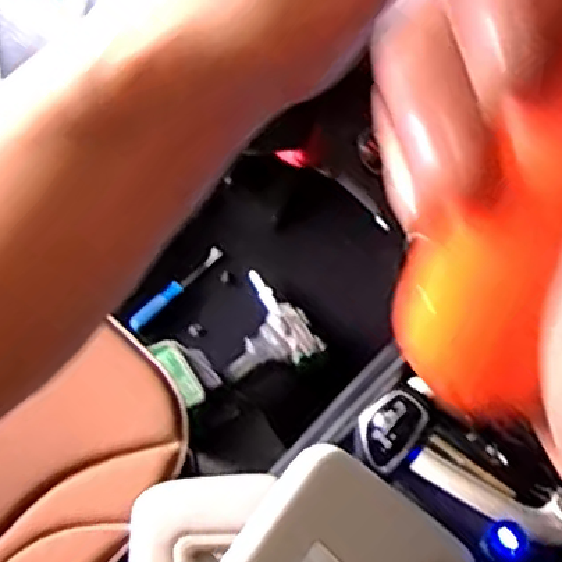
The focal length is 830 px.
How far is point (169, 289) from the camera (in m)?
1.291
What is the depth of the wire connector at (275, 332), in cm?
122.3
